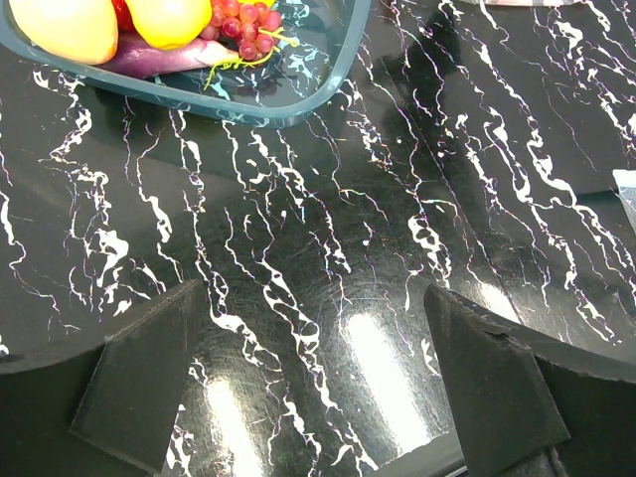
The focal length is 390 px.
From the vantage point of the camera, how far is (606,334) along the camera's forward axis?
1.287ft

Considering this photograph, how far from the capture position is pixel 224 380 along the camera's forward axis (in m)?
0.359

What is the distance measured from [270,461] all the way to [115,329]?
1.005 ft

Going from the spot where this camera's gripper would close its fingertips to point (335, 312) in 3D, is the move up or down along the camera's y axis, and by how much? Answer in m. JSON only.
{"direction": "down", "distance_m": 0.050}

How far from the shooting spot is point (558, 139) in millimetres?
449

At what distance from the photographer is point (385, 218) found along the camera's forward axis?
0.411 m

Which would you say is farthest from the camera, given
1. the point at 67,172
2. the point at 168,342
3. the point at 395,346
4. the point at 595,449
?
the point at 67,172

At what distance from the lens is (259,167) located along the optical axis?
41.7 centimetres

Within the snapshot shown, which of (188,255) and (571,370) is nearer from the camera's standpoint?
(571,370)

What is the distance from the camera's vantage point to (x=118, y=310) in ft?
1.212

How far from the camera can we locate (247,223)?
40.0 centimetres

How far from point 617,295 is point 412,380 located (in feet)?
0.787

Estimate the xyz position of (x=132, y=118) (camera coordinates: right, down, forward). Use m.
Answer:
(-0.206, -0.136, 0.423)

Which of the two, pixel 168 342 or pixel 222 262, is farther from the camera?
pixel 222 262

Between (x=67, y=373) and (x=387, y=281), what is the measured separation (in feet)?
1.126

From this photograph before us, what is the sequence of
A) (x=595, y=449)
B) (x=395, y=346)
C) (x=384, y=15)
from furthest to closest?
(x=384, y=15)
(x=395, y=346)
(x=595, y=449)

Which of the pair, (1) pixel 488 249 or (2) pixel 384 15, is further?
(2) pixel 384 15

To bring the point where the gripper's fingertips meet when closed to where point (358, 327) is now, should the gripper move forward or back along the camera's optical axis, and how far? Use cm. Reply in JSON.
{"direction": "forward", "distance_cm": 23.0}

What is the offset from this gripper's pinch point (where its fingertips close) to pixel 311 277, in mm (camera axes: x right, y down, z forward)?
(-6, 16, 240)

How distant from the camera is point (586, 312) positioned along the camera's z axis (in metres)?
0.397

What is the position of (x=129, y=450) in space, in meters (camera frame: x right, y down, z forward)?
(-0.046, 0.051, 0.093)

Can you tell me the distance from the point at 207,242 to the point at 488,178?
0.313 meters

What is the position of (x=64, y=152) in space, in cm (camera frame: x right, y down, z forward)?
(-27.2, -9.5, 40.8)

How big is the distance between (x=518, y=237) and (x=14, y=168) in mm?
537

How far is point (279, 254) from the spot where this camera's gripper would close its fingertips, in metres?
0.247

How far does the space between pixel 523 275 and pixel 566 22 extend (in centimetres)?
35.1

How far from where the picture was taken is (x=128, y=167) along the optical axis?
40.8 cm
